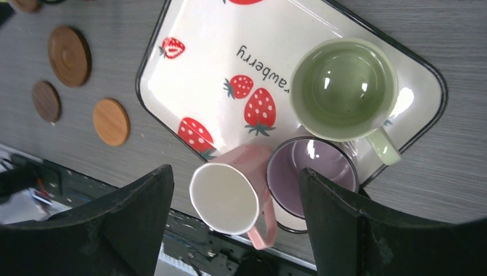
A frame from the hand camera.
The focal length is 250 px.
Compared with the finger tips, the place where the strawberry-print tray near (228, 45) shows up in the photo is higher.
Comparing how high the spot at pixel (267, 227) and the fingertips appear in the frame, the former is lower.
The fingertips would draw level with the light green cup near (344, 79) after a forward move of 153 millimeters.
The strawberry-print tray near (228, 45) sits 236 millimeters from the gripper's fingertips.
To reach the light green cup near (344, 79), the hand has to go right.
